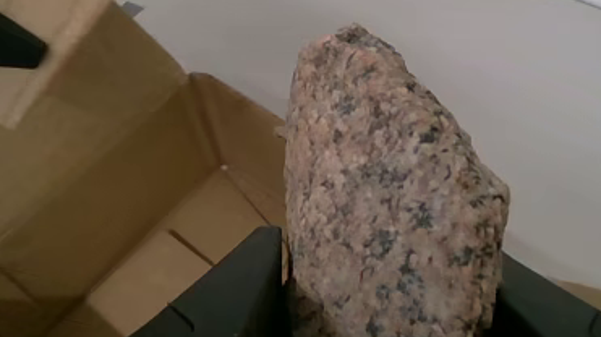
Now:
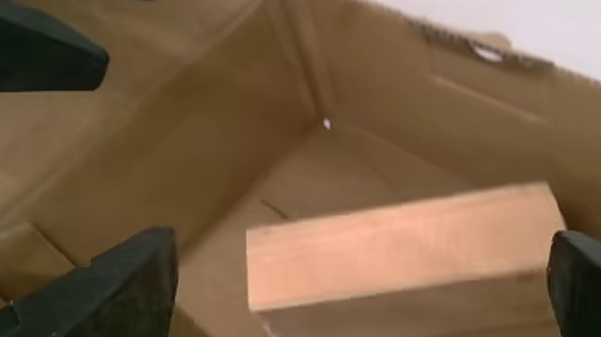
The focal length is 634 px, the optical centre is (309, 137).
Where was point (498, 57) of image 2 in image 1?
hidden
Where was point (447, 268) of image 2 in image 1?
hidden
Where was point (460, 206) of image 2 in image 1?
hidden
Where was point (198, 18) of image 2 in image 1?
[124, 105]
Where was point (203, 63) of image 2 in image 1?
[127, 138]
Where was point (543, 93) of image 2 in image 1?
hidden
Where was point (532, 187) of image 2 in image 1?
hidden
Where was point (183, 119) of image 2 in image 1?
[110, 178]
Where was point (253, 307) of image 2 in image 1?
hidden
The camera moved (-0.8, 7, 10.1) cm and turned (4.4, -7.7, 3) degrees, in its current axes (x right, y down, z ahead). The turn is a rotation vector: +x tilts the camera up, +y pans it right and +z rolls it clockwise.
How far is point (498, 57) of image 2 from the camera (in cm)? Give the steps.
Match in image 1: hidden, so can't triangulate
Depth ~ 24.7 cm
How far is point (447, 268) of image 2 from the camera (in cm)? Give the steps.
Match in image 1: hidden, so can't triangulate
Depth ~ 23.4 cm
